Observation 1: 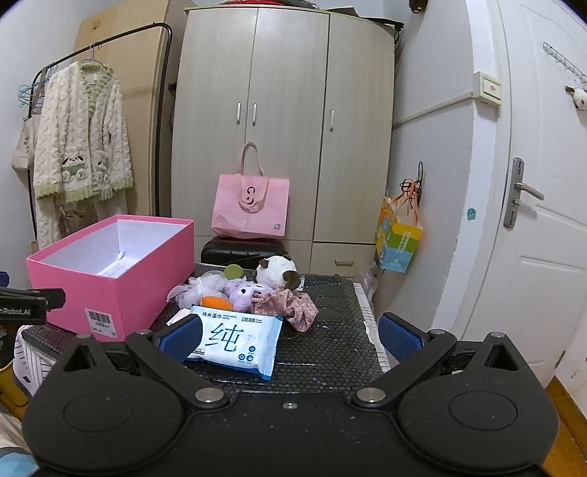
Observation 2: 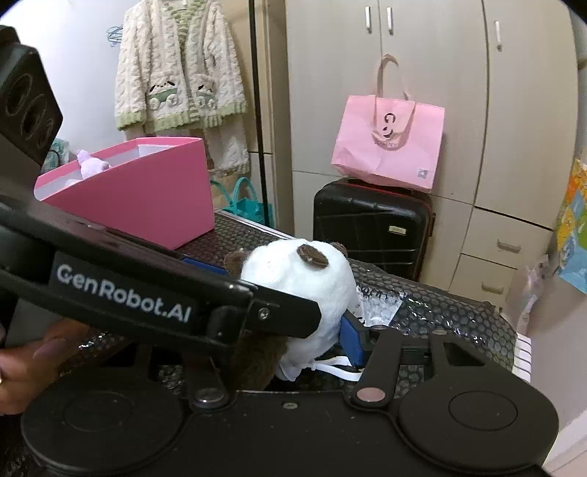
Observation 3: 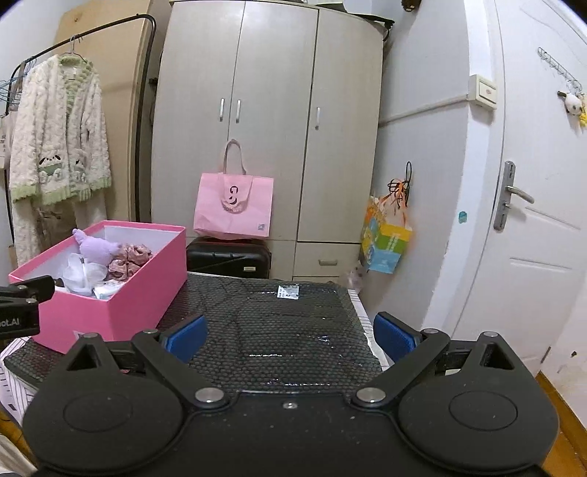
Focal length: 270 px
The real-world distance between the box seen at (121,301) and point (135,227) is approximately 277 mm.
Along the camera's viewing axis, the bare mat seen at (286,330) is 414 mm out.
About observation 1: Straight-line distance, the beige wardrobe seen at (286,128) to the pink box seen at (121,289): 1073 mm.
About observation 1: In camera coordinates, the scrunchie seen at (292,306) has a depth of 380 mm.
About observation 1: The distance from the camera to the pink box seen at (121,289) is 288 mm.
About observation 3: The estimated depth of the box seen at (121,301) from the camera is 264 mm.
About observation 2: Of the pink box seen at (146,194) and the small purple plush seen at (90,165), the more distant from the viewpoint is the small purple plush.
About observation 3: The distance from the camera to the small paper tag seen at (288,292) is 524 mm.
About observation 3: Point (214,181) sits 1088 mm from the camera.
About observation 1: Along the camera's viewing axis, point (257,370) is 294 mm out.
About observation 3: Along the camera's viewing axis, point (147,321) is 341 mm out.
